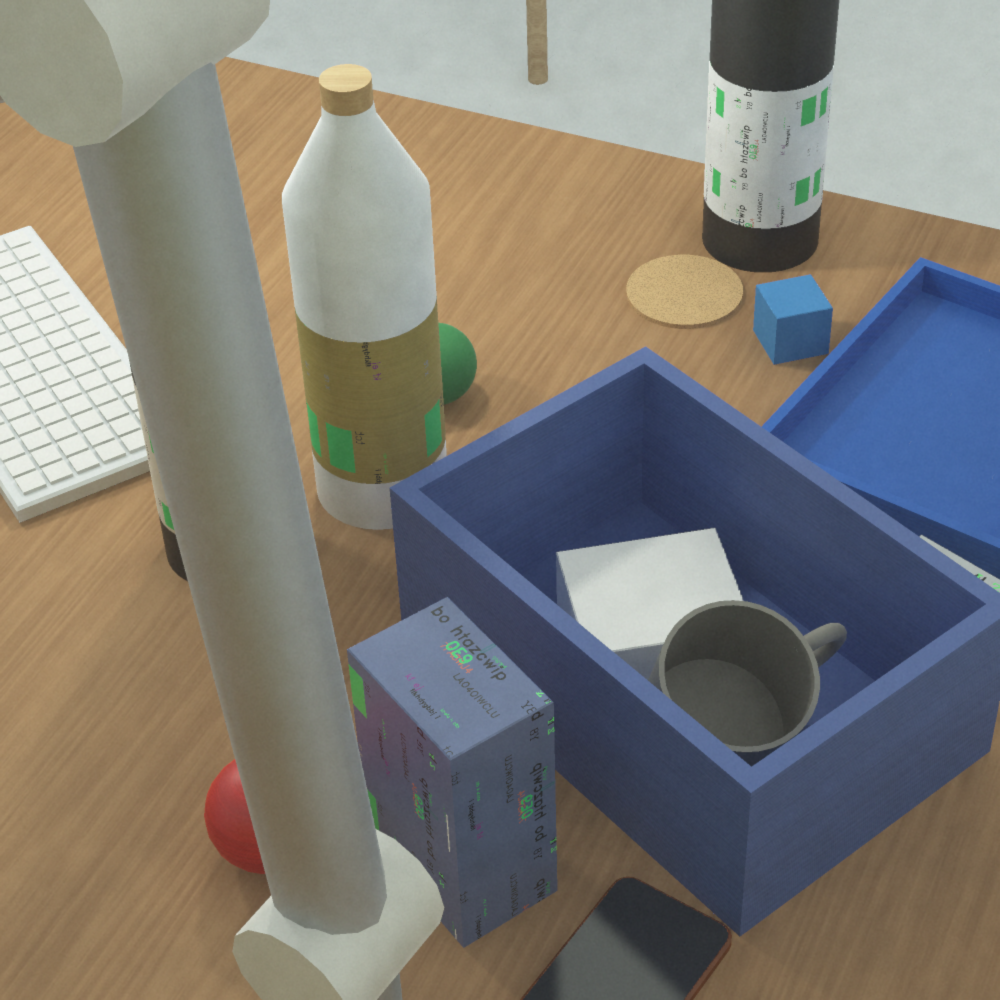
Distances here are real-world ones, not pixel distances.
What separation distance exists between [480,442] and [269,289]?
0.378 metres

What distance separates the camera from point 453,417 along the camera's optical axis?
4.765 ft

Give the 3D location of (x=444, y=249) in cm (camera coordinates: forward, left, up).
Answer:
(159.9, 4.2, 19.0)

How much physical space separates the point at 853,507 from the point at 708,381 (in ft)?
0.965

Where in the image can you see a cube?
[792, 319]

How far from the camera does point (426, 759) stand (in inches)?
41.33

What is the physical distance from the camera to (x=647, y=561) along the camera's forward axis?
4.174 ft

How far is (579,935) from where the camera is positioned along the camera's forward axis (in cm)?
112.1

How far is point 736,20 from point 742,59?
0.029m

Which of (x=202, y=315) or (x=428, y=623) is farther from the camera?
(x=428, y=623)

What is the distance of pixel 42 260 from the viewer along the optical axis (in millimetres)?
1575

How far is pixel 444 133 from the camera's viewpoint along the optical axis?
1718mm

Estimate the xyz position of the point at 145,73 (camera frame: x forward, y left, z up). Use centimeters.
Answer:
(63.8, 10.8, 13.0)

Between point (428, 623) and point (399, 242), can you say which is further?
point (399, 242)

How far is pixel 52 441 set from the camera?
142.5cm

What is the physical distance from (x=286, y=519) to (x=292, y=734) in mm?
106

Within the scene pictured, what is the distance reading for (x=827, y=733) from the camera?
3.521 feet

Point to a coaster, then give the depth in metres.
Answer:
[684,291], 1.544 metres

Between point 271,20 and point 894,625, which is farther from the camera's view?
point 271,20
